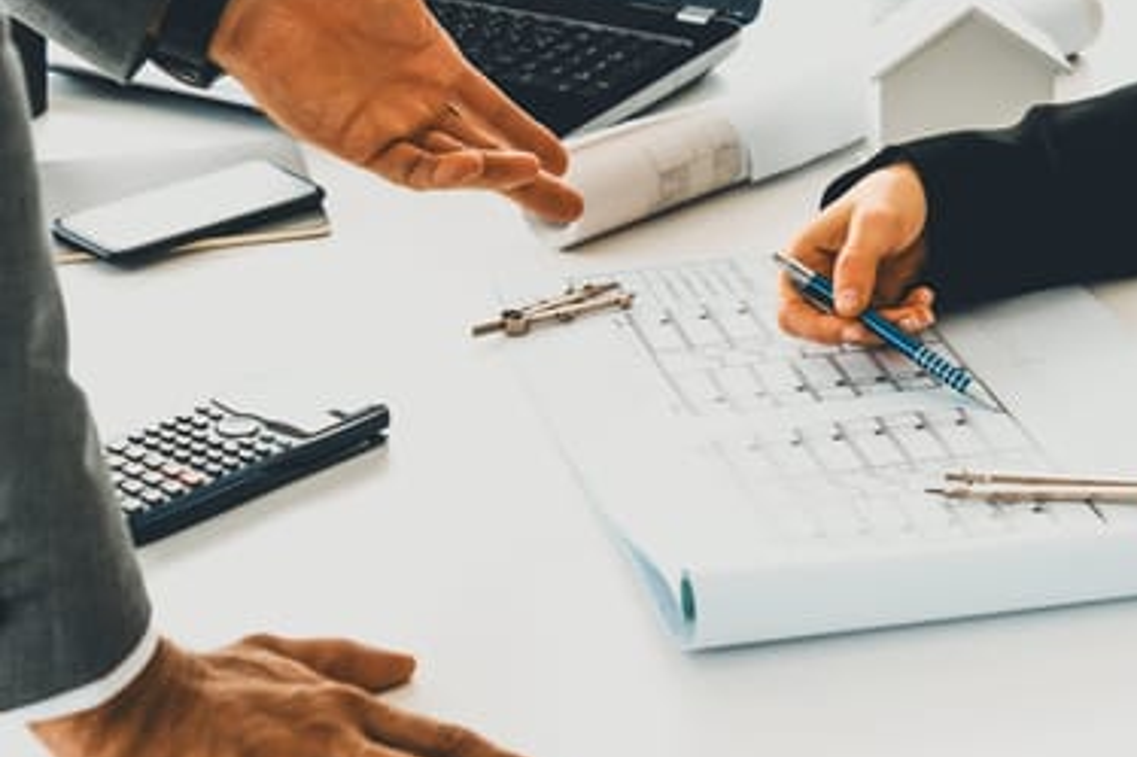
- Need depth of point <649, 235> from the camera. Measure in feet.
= 6.1
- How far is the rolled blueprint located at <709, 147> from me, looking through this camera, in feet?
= 6.3
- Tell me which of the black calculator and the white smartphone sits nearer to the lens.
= black calculator
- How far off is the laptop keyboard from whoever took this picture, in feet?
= 6.8
